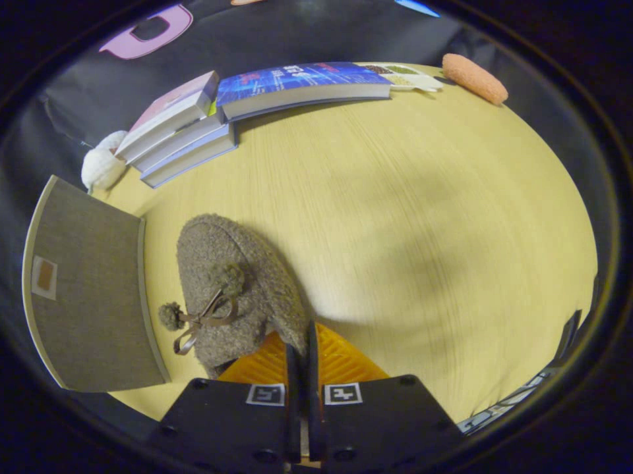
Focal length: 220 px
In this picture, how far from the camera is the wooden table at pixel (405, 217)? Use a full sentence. The distance from the camera to the wooden table at pixel (405, 217) comes out to 19.3cm.
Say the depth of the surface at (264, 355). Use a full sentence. The distance from the camera to the surface at (264, 355) is 9.6cm.
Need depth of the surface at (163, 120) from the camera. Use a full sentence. The depth at the surface at (163, 120) is 19.8cm.
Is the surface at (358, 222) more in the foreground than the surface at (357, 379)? nope
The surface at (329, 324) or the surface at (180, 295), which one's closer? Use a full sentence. Looking at the surface at (180, 295) and the surface at (329, 324), what sits nearer the lens is the surface at (329, 324).
